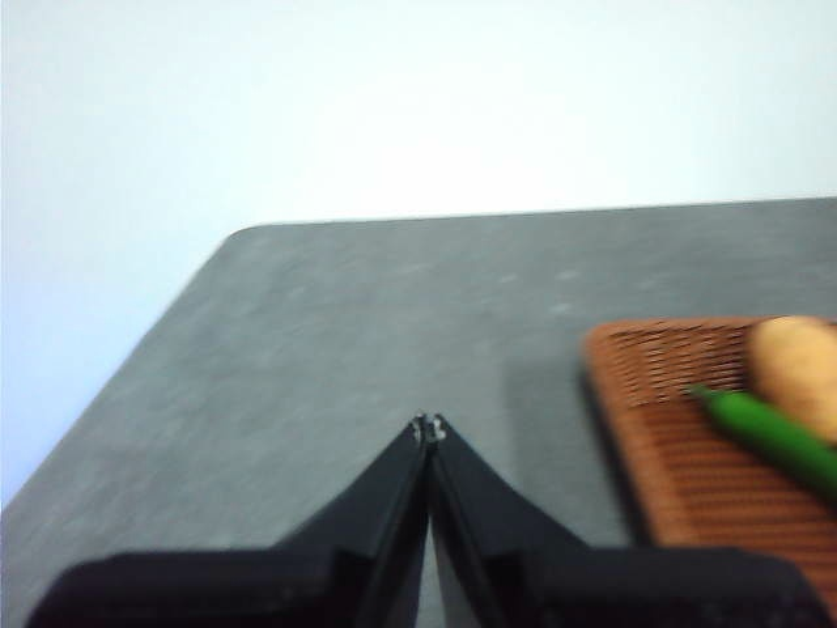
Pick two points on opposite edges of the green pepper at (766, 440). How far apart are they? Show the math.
True size ~ 2.9 cm
Edge pixels: (757, 455), (782, 417)
Apparent size = sqrt((782 - 757)**2 + (455 - 417)**2) = 45 px
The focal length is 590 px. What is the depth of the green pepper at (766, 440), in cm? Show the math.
Depth = focal length * true size / apparent size = 590 * 2.9 / 45 = 38.0 cm
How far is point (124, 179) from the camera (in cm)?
78.2
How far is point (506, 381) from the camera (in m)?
0.50
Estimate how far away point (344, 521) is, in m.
0.09
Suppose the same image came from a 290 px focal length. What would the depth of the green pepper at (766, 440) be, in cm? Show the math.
Depth = focal length * true size / apparent size = 290 * 2.9 / 45 = 18.7 cm
